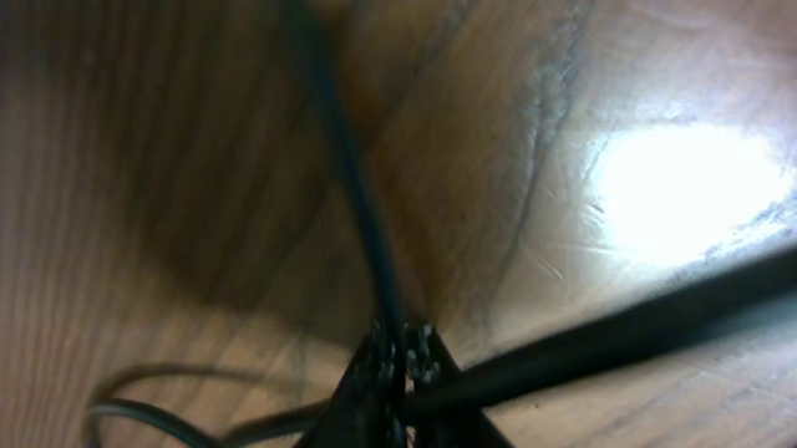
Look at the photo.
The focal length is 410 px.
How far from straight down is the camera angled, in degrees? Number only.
29
